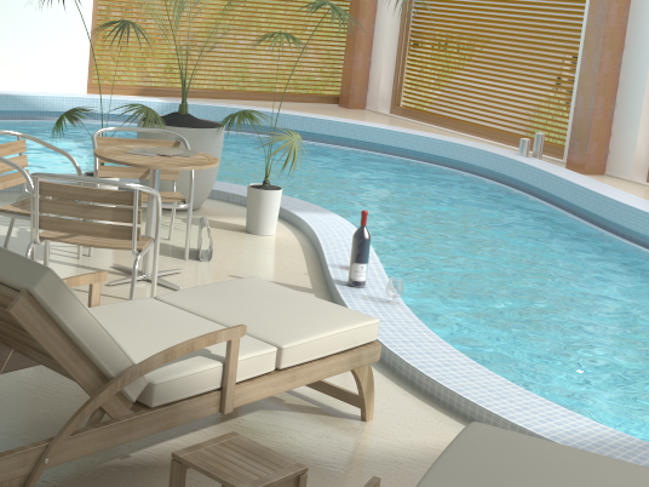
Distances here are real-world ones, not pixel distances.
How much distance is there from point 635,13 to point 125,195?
26.7ft

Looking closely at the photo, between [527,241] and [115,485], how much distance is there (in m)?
6.39

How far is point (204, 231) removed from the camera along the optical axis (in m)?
7.38

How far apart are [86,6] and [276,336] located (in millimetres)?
11071

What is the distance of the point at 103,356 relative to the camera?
3.24 m

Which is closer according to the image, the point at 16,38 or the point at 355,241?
the point at 355,241

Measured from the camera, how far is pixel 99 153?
228 inches

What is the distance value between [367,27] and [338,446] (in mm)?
12414

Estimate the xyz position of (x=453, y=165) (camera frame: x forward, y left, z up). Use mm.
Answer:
(13141, -1548, 950)

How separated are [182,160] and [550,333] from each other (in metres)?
2.62

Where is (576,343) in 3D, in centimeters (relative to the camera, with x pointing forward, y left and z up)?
(677, -152, -60)

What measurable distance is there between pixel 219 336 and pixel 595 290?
16.6 ft

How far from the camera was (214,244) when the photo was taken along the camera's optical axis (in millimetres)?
7080

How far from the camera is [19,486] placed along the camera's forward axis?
10.1 ft

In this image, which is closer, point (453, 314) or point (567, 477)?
point (567, 477)

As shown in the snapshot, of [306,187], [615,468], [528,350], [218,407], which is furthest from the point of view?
[306,187]

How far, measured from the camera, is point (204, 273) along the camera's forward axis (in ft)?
20.9

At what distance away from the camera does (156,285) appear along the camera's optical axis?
600 cm

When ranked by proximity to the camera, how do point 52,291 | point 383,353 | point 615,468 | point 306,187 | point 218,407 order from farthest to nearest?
point 306,187 > point 383,353 > point 218,407 > point 615,468 > point 52,291

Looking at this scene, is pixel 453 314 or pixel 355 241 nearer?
pixel 355 241

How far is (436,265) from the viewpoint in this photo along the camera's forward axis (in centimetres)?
828

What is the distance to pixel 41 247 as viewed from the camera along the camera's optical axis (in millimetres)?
6487

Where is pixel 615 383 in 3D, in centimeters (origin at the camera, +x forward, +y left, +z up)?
(613, -158, -75)
